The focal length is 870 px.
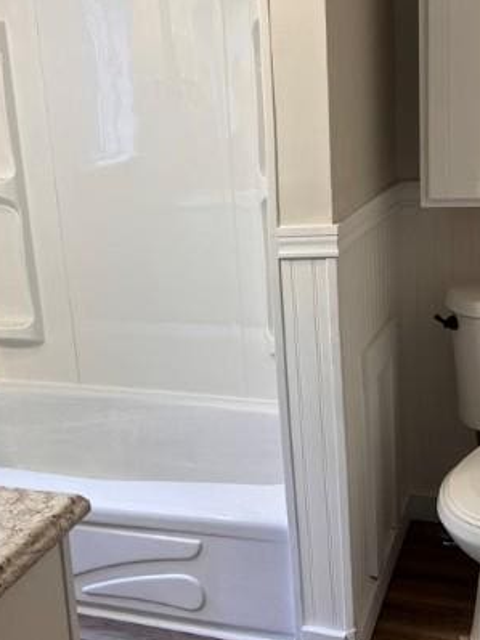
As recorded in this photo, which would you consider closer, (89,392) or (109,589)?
(109,589)

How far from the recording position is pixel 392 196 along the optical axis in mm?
2583

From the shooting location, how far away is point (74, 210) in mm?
2971

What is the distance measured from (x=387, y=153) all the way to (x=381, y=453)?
867mm

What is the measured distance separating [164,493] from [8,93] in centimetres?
150

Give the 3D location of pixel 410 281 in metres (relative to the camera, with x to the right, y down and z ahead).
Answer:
(0.53, -0.12, 2.73)

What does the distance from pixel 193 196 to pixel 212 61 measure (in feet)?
1.42

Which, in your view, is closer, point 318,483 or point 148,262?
point 318,483

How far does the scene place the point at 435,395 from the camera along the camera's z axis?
110 inches

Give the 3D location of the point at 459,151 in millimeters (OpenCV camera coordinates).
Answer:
(573, -440, 2274)

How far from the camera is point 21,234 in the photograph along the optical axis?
306 cm

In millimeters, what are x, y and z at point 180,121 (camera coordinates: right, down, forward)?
(-191, -640, 2765)

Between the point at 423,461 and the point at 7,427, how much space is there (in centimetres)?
147

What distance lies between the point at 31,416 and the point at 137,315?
0.57 metres

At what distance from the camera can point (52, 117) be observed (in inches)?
114

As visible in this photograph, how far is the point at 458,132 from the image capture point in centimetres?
226

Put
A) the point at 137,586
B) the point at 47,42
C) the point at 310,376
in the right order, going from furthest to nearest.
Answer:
the point at 47,42 > the point at 137,586 > the point at 310,376

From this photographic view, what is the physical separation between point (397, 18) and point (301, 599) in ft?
5.48

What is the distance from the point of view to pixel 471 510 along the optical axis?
2059mm

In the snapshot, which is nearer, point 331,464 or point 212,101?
point 331,464

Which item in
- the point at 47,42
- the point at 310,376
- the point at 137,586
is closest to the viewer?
the point at 310,376

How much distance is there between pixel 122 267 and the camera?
2972 mm

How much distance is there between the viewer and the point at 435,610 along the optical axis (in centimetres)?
244
